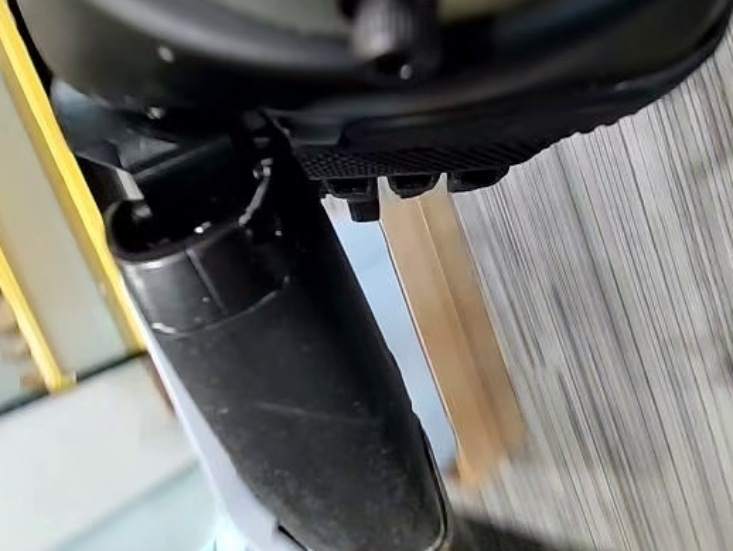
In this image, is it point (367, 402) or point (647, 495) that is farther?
point (647, 495)

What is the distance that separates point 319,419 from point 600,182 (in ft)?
1.901

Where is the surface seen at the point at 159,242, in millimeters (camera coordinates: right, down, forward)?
(-29, -5, 60)

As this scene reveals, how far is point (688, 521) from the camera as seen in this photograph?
23.49 inches

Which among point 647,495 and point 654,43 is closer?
point 654,43

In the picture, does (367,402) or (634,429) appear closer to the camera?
(367,402)

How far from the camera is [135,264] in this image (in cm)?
5.5

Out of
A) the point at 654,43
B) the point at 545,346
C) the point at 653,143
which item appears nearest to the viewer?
the point at 654,43

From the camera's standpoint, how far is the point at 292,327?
0.063m

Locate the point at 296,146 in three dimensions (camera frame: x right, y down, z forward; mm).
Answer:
(-11, -20, 68)

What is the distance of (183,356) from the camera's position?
0.062 meters

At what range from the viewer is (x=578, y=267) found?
0.596 m

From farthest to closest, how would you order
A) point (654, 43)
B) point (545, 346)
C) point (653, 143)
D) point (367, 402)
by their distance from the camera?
point (545, 346)
point (653, 143)
point (367, 402)
point (654, 43)

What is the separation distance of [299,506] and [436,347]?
0.631 meters

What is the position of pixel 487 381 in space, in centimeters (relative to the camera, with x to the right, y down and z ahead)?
(21.4, 18.8, 75.0)

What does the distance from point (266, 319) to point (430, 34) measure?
41 mm

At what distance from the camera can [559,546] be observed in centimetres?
79.3

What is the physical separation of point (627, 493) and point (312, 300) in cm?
79.4

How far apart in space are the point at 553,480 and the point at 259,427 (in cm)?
84.1

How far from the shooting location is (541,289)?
646 millimetres

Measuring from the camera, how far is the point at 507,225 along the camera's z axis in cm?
64.8

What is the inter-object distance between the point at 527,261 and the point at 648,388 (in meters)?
0.235

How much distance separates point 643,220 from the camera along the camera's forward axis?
1.713ft
